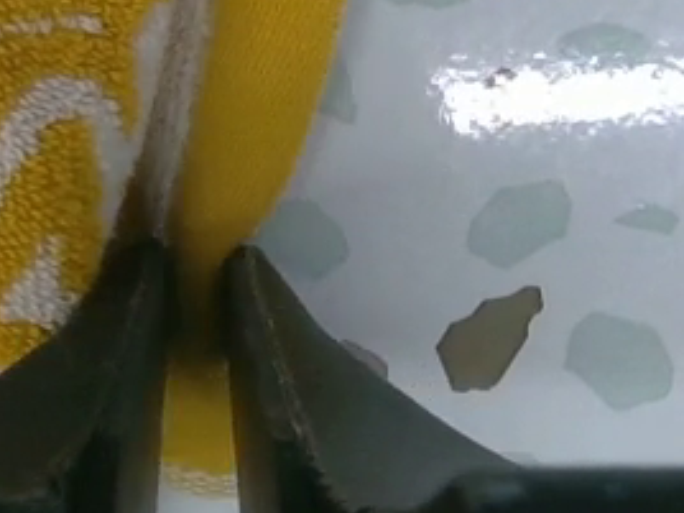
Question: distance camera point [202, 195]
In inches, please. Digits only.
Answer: 5.4

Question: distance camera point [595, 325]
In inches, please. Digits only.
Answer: 6.2

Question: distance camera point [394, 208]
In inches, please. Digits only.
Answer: 5.8

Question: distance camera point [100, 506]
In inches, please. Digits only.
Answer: 2.7

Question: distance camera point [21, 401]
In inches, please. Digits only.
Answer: 3.4

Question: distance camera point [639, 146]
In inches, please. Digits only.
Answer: 5.7

